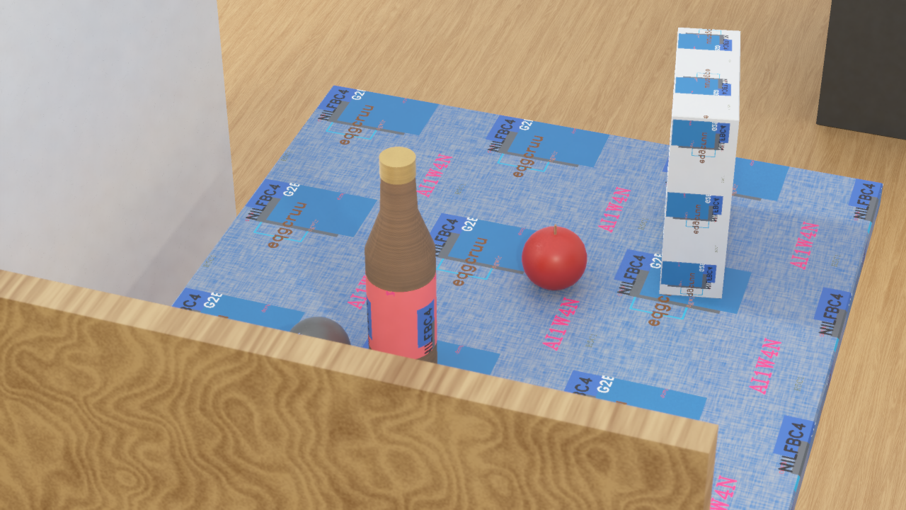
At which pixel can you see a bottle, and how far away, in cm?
(400, 266), 158.8 cm

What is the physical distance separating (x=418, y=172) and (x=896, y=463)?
1287mm

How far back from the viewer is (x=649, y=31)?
3.983 m

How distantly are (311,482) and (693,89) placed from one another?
0.841 m

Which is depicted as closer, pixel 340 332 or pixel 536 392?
pixel 536 392

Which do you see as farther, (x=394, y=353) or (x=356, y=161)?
(x=356, y=161)

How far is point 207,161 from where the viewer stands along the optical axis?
2.143m

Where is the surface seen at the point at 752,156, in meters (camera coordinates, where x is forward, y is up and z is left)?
(3.611, 0.186, -0.565)

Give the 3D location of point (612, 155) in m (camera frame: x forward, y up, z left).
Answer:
(1.969, 0.102, -0.164)

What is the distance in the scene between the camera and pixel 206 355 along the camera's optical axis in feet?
3.025

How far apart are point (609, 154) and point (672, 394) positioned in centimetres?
37.7

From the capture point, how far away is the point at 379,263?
159.2cm

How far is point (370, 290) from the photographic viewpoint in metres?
1.619

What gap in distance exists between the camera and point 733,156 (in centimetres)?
168.2

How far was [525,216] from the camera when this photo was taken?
6.182ft

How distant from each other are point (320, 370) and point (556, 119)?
284.5cm

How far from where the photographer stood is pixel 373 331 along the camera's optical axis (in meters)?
1.644

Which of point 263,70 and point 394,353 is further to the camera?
point 263,70
